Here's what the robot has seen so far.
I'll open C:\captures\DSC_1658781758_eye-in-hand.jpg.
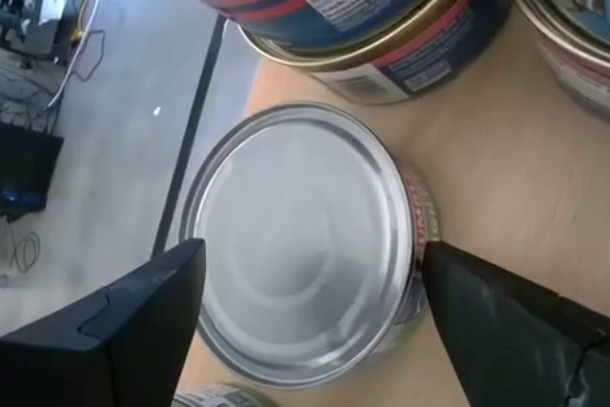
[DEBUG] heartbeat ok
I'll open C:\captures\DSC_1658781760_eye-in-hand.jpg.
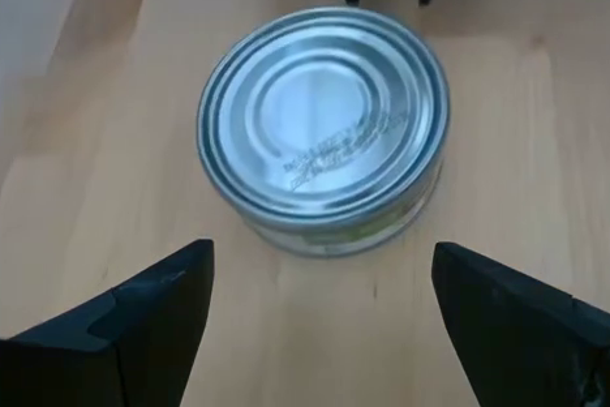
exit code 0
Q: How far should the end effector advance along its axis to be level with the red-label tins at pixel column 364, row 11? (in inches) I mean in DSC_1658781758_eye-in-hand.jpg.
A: approximately 0.4 in
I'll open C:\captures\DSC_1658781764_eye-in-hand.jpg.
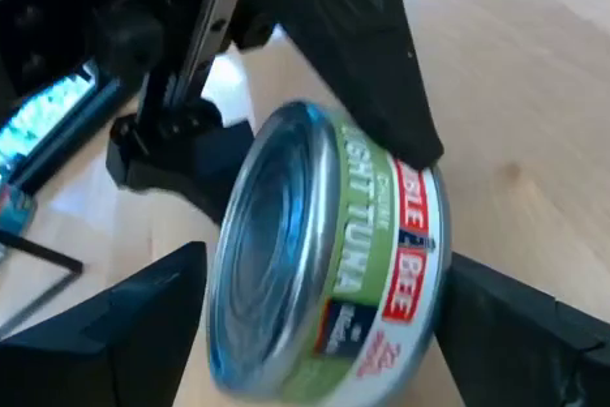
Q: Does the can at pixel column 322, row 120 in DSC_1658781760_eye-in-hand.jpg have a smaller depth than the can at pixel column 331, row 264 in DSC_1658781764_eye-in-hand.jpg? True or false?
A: false
